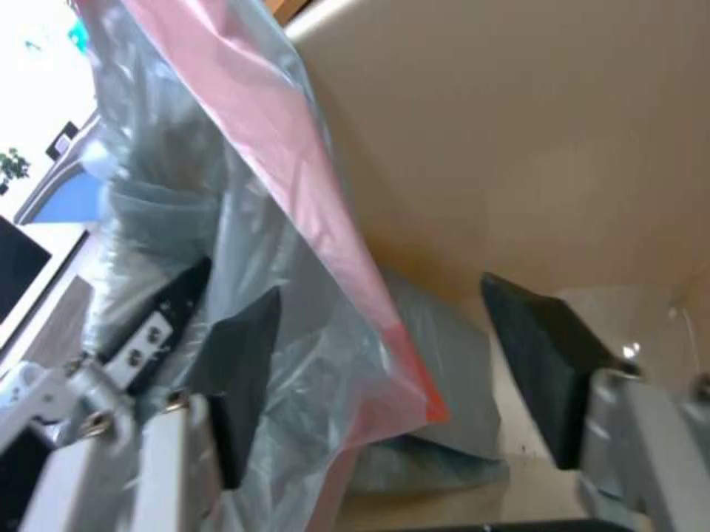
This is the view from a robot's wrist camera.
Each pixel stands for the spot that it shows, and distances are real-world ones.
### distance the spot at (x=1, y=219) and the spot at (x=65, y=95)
118.9 centimetres.

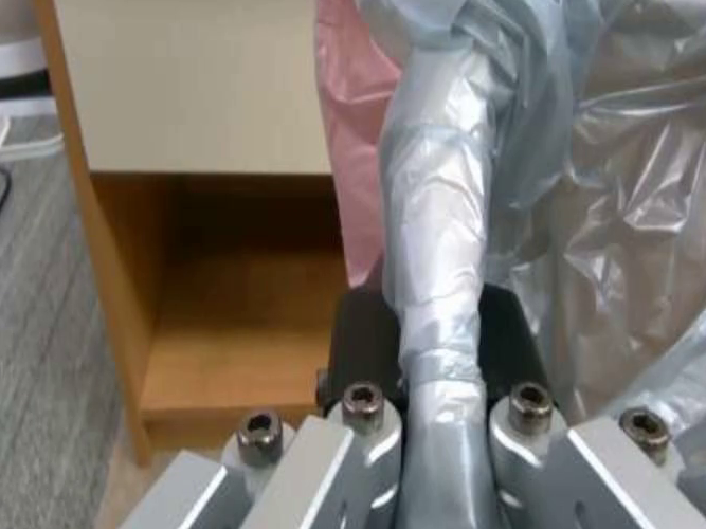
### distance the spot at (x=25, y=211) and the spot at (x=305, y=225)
43.7 centimetres.

